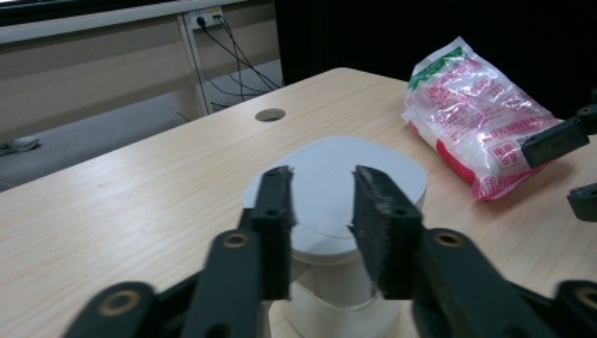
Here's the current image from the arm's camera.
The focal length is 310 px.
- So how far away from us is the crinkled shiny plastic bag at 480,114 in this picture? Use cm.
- 31.6 centimeters
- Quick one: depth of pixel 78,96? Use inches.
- 53.6 inches
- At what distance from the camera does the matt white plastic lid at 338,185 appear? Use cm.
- 14.9 centimeters
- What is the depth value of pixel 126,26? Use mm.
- 1309 millimeters
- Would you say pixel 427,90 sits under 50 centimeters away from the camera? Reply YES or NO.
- YES
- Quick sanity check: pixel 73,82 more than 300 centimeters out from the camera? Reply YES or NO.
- NO
